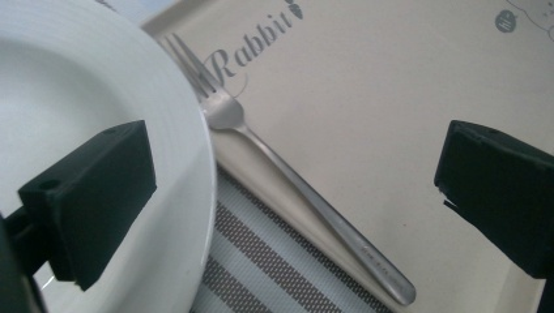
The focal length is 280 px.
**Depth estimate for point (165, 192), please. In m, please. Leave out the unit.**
0.120

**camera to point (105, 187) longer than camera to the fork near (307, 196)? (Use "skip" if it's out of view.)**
No.

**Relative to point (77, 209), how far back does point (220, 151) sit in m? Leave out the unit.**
0.099

